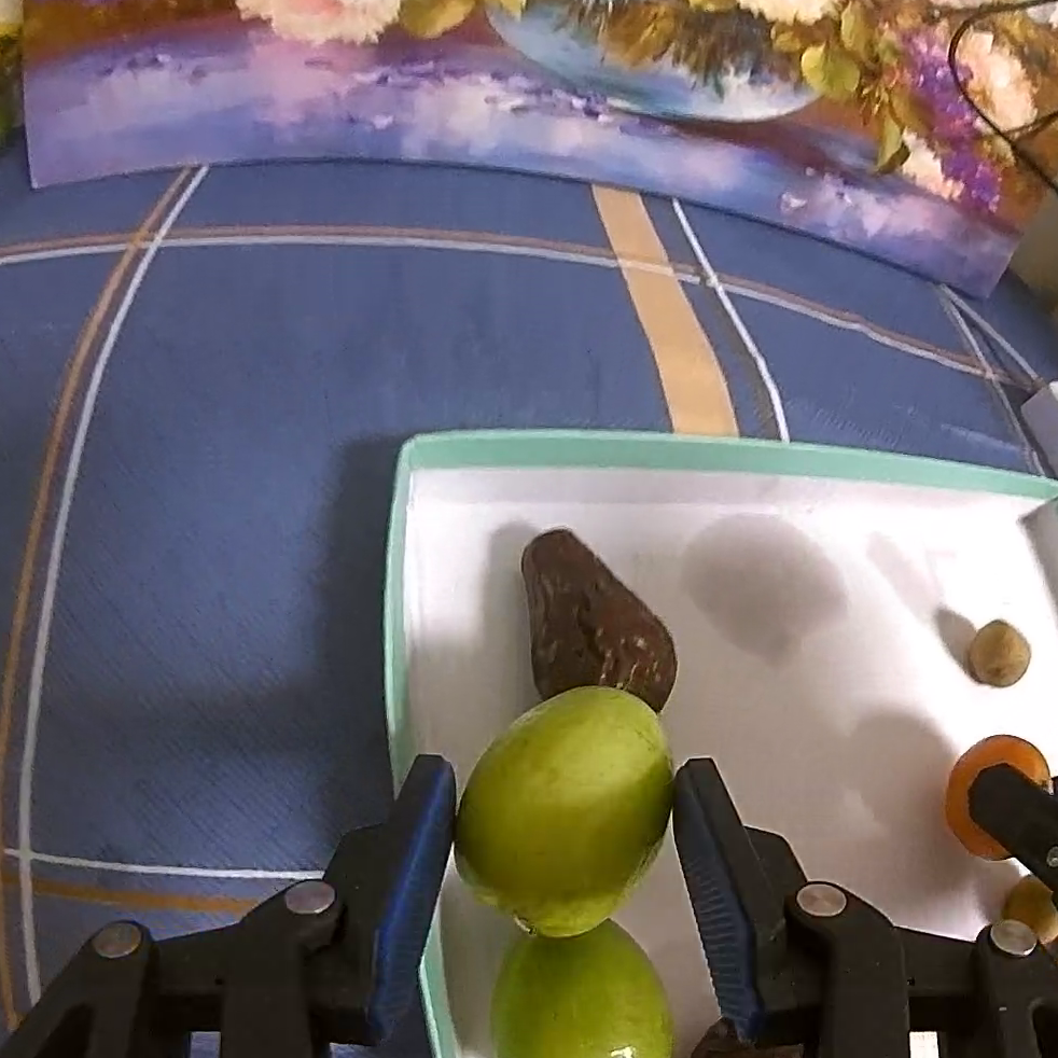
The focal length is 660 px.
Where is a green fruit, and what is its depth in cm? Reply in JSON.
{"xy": [566, 805], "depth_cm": 10.6}
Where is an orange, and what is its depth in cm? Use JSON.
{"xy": [990, 751], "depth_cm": 16.1}
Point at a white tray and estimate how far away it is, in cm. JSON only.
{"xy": [823, 585], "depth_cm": 20.5}
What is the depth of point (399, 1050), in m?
0.12
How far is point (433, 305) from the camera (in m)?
0.21
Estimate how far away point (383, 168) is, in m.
0.25
